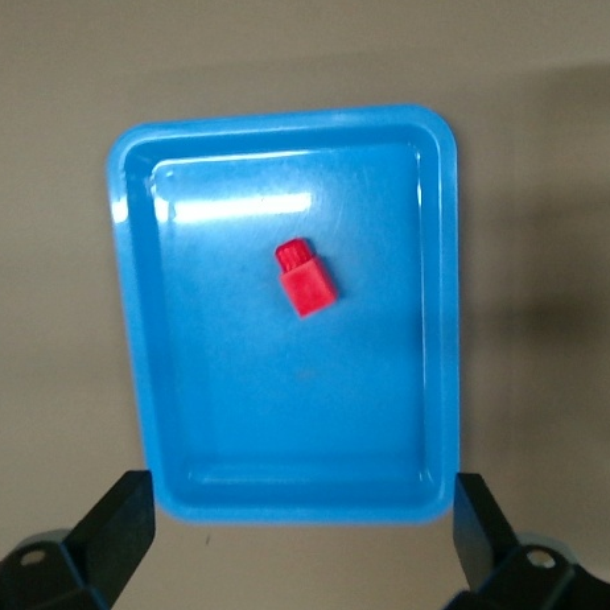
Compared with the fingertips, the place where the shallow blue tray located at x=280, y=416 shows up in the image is higher.
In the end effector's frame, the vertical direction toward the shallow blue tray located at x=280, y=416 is down.
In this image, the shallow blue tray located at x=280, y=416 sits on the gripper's left.
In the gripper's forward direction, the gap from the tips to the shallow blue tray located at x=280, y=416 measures 0.281m.
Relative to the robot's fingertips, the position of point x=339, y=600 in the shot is lower.
